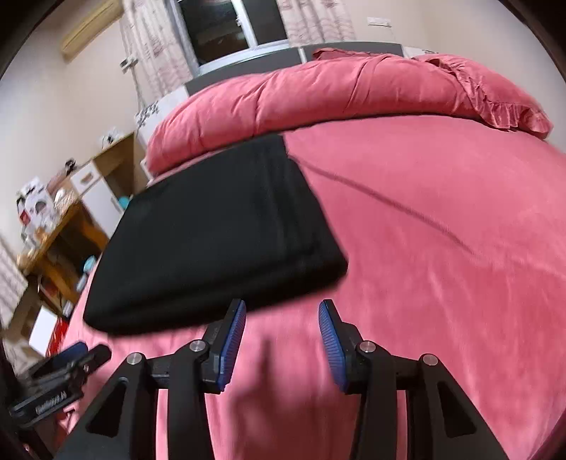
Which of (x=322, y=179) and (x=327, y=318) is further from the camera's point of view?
(x=322, y=179)

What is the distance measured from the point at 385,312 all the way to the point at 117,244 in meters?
0.318

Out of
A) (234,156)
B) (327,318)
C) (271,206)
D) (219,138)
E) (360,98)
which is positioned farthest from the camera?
(219,138)

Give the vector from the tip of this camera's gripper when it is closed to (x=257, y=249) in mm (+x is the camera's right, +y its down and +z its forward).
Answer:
(-19, -35, 36)

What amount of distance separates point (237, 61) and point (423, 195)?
178.4 cm

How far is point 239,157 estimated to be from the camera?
0.273 metres

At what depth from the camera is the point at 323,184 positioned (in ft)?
0.959

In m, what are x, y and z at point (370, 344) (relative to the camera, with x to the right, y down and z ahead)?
(0.036, 0.039, 0.077)

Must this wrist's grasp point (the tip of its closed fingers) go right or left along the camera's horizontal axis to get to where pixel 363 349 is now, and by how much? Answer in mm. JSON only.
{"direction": "right", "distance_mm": 31}

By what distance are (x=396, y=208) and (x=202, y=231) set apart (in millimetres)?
209

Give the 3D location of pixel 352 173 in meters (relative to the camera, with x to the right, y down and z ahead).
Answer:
(0.104, -0.107, 0.293)

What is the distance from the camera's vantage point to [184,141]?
0.564 m

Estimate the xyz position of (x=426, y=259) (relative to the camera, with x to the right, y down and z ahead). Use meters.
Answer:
(0.133, 0.012, 0.168)

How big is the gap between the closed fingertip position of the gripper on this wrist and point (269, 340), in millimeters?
61

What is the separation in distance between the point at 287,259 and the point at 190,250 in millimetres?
89

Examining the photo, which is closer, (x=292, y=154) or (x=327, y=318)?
(x=327, y=318)

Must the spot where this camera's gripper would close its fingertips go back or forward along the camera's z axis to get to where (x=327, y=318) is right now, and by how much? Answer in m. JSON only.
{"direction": "back", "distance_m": 0.028}

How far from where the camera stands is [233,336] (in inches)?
3.45

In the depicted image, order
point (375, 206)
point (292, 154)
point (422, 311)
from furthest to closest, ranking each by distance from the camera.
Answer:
point (292, 154) > point (375, 206) > point (422, 311)

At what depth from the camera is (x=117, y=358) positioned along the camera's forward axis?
0.185 metres

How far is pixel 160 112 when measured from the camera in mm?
1380

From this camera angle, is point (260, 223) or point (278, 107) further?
point (278, 107)

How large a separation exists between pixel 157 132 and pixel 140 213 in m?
0.475

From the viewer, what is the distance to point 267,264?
0.519 feet

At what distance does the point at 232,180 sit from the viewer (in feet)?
0.777

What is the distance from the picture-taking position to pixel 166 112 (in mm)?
1391

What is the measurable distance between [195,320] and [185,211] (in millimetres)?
120
